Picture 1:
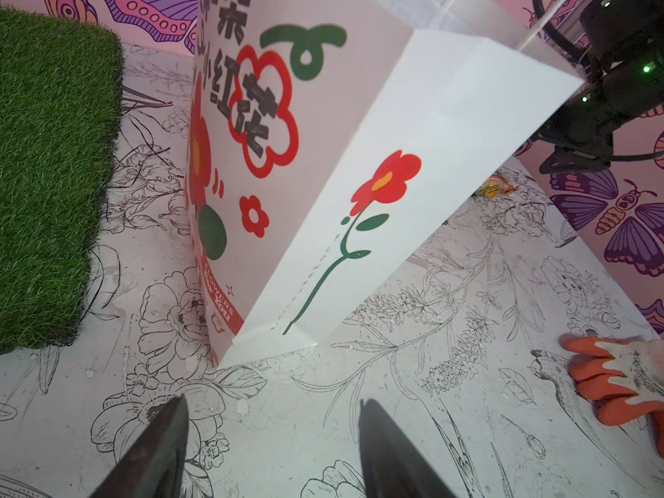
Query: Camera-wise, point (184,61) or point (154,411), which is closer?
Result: point (154,411)
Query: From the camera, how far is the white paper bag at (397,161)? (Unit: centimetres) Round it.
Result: 13 centimeters
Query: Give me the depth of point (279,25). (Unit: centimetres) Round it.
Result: 11 centimeters
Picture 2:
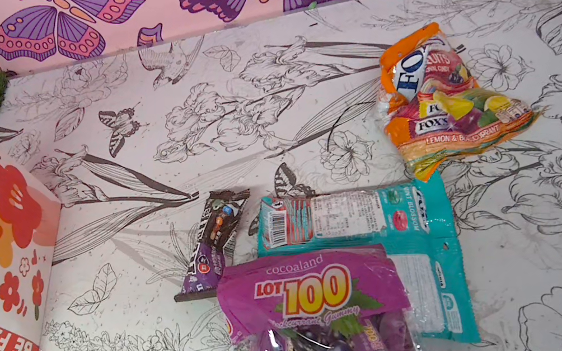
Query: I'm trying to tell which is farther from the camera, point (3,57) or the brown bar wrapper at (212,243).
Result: point (3,57)
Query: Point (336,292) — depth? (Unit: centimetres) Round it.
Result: 27 centimeters
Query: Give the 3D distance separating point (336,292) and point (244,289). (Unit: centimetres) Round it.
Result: 7 centimeters
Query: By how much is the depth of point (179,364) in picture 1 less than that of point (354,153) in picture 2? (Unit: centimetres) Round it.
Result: 20 centimeters
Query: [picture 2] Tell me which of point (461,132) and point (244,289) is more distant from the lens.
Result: point (461,132)
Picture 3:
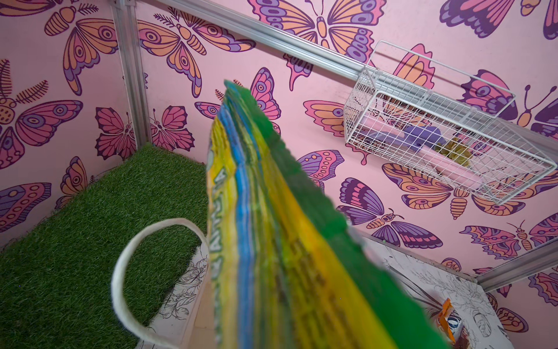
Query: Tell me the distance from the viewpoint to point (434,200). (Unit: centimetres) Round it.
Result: 55 centimeters
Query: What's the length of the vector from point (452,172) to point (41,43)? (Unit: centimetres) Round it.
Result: 70 centimeters
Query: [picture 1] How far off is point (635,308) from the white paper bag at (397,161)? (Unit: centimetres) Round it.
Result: 72 centimeters
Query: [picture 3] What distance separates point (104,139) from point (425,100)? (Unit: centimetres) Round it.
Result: 75 centimeters
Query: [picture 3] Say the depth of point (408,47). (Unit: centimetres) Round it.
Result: 38 centimeters
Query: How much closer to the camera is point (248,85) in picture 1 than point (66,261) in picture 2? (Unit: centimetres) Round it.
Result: 27 centimeters
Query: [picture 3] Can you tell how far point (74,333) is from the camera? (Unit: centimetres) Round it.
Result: 30 centimeters
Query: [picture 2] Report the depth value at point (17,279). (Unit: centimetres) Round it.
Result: 32 centimeters
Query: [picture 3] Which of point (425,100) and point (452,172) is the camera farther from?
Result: point (425,100)
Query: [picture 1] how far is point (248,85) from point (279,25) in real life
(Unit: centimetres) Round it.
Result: 3 centimeters
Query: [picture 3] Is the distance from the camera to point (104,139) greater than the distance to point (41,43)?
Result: yes
